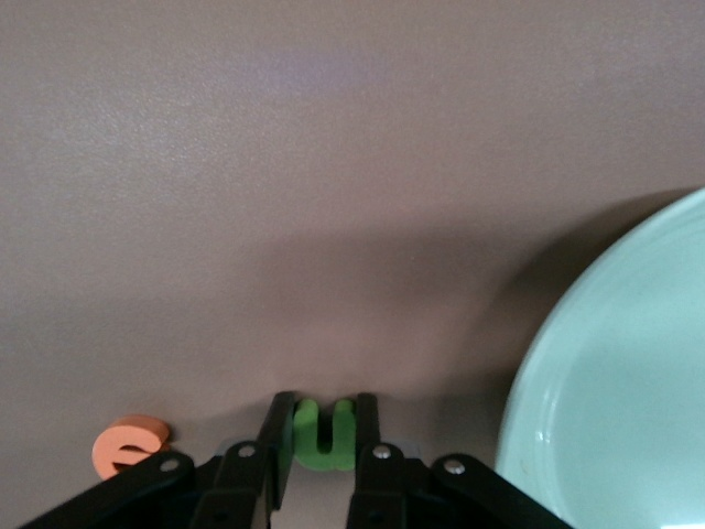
Q1. Please compute the straight-line distance between pixel (245, 86) and the green plate located at (617, 408).
A) 16.9 cm B) 30.4 cm
A1. A)

Q2. Please compute the straight-line distance between pixel (597, 68) and pixel (264, 60).
A) 21.2 cm B) 5.6 cm C) 10.9 cm D) 41.1 cm
A2. C)

Q3. Please compute the straight-line distance between pixel (3, 213) and pixel (225, 389).
A) 6.8 cm B) 9.9 cm
A3. B)

